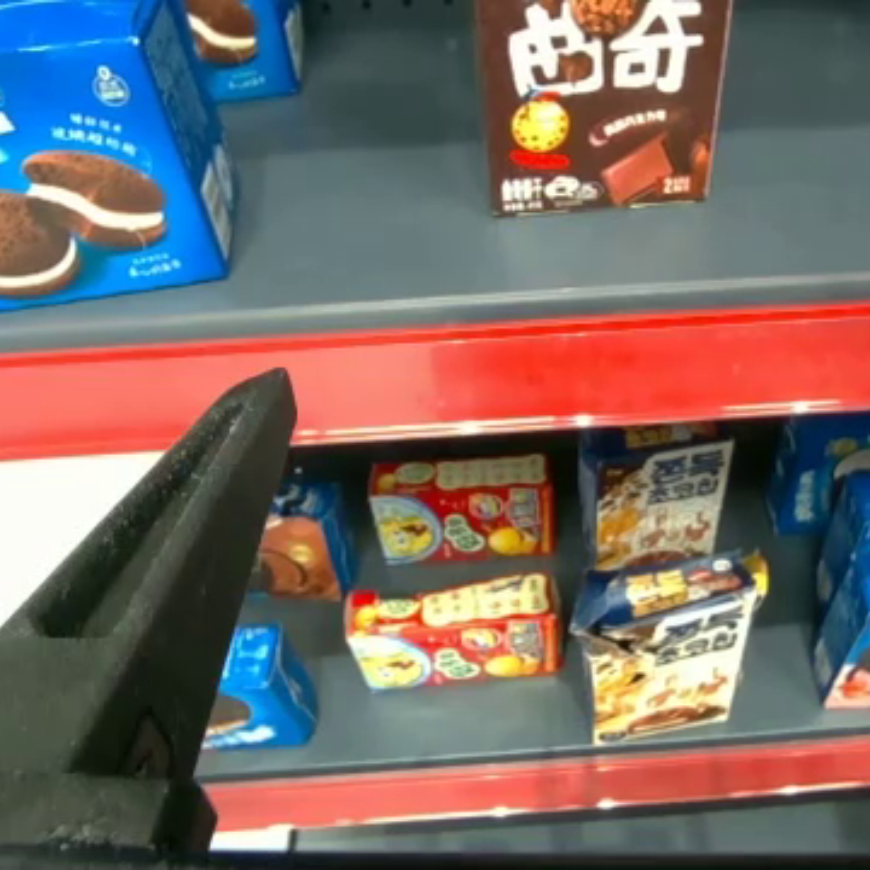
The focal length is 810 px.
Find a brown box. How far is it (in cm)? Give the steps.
Location: (600, 102)
Edges: (484, 108), (718, 108)
Span in the image = 718 - 484 = 234 px
Physical span ≈ 8.8 cm
Distance = focal length × physical span / span in the image = 810 × 8.8 / 234 = 30.5 cm
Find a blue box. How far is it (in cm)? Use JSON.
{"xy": [8, 146], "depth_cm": 25.9}
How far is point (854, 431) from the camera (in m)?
0.63
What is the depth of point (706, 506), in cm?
64.0
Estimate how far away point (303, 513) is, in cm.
64.2
